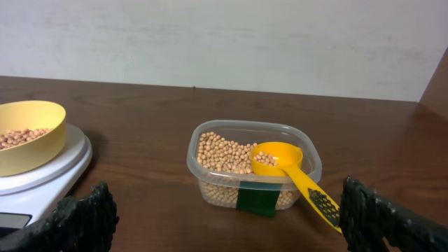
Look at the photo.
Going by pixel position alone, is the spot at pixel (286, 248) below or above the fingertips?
Below
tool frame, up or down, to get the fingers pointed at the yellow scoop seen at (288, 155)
Down
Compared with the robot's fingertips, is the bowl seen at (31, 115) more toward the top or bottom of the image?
Top
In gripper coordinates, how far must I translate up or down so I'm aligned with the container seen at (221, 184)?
9 cm down
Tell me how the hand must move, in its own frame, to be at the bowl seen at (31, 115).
27 cm to the left, 5 cm down, 22 cm forward
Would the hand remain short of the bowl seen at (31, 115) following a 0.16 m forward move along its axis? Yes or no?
Yes
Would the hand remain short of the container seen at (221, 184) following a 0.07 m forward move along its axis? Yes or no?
Yes
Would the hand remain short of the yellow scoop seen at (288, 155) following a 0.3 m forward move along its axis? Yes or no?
No
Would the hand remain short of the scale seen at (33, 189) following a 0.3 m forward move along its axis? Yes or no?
No
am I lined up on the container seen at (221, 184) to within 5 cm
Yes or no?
No
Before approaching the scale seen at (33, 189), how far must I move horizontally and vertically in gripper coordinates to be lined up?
22 cm to the left, 11 cm down
